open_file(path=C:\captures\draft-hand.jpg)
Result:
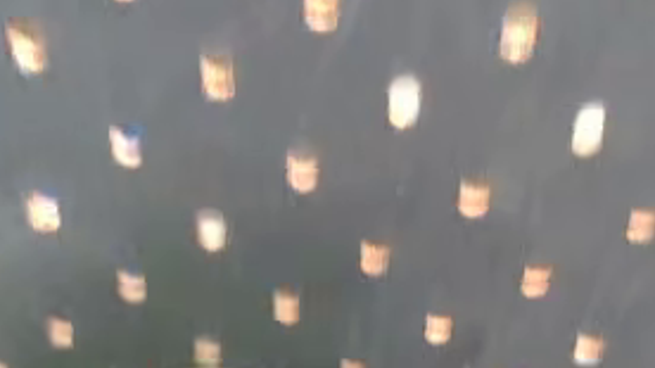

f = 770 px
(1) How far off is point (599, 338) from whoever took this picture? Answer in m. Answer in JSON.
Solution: {"value_m": 0.129}
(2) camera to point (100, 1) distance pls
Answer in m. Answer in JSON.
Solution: {"value_m": 0.115}
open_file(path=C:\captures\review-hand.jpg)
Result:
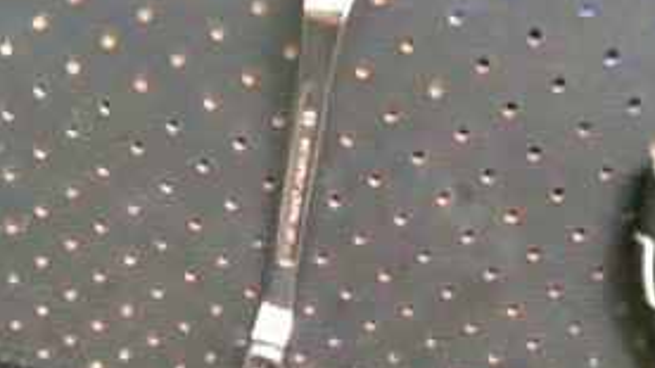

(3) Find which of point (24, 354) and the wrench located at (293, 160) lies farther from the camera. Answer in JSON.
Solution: {"value": "point (24, 354)"}
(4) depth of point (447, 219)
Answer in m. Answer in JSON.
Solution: {"value_m": 0.283}
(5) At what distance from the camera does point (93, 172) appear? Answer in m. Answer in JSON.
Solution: {"value_m": 0.303}
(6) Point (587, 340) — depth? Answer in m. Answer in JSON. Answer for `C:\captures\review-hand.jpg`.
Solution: {"value_m": 0.295}
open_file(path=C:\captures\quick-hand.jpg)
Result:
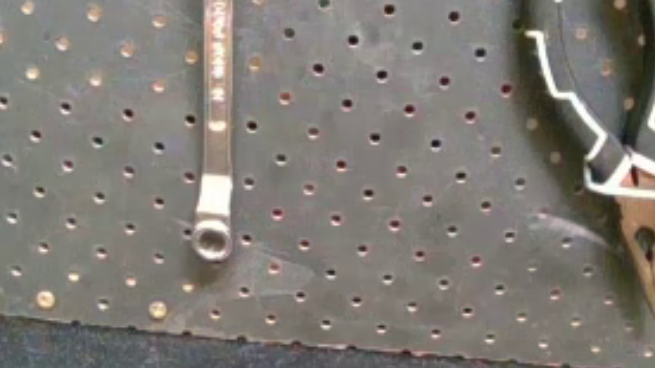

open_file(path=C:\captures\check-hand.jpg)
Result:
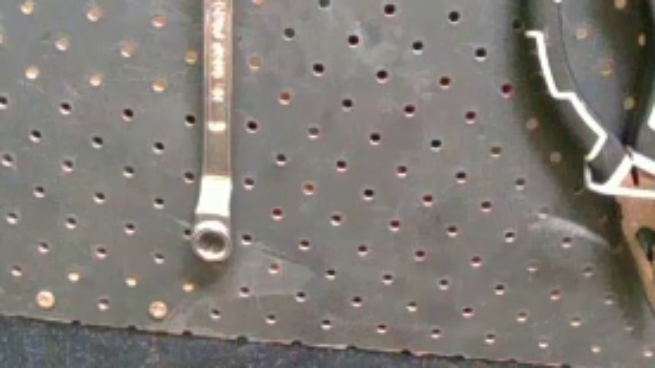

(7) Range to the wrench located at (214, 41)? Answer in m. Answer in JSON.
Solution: {"value_m": 0.305}
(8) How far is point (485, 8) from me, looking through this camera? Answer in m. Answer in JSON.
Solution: {"value_m": 0.305}
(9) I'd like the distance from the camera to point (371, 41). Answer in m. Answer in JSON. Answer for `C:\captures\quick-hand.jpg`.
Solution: {"value_m": 0.312}
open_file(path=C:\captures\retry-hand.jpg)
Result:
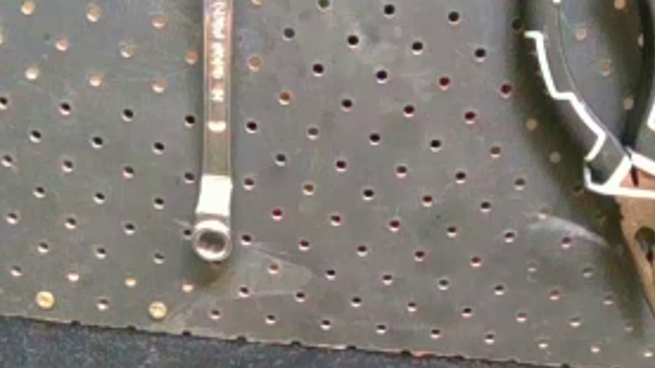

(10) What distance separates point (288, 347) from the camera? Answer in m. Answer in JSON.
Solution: {"value_m": 0.358}
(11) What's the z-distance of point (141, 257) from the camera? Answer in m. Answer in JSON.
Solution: {"value_m": 0.348}
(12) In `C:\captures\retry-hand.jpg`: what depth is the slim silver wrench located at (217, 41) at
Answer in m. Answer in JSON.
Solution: {"value_m": 0.305}
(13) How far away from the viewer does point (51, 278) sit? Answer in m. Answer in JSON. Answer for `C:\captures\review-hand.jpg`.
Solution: {"value_m": 0.332}
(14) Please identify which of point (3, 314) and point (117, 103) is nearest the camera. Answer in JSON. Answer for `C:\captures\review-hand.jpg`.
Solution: {"value": "point (117, 103)"}
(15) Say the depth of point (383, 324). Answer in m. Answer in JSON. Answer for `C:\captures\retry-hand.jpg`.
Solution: {"value_m": 0.356}
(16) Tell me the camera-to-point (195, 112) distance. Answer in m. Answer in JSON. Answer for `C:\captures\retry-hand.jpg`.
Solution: {"value_m": 0.325}
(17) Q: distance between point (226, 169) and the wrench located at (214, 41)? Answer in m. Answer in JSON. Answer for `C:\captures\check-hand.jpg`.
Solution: {"value_m": 0.054}
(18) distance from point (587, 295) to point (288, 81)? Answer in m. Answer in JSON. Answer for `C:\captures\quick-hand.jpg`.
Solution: {"value_m": 0.166}
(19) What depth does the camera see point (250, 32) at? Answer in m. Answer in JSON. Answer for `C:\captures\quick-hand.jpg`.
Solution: {"value_m": 0.313}
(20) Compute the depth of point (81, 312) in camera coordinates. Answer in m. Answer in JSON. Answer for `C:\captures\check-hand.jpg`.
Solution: {"value_m": 0.359}
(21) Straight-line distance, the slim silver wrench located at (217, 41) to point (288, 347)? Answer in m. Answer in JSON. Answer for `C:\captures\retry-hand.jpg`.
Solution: {"value_m": 0.144}
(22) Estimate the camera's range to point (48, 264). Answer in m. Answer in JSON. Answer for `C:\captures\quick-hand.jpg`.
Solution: {"value_m": 0.350}
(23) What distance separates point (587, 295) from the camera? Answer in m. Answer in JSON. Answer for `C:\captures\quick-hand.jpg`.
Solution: {"value_m": 0.347}
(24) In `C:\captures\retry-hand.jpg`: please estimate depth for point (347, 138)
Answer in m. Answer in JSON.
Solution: {"value_m": 0.326}
